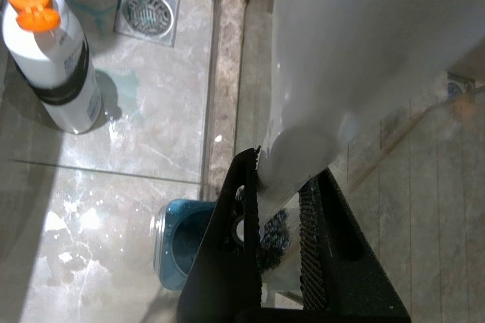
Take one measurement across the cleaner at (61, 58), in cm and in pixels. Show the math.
Real size: about 7.3 cm
Edges: (23, 78), (88, 44)
Size in pixels = sqrt((88 - 23)^2 + (78 - 44)^2) = 73 px
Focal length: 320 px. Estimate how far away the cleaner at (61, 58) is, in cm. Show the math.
Depth = focal length * real size / size in pixels = 320 * 7.3 / 73 = 32.0 cm
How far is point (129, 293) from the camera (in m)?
0.479
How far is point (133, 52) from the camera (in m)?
0.542
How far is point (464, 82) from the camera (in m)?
0.793
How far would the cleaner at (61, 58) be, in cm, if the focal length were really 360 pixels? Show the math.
Depth = focal length * real size / size in pixels = 360 * 7.3 / 73 = 36.0 cm
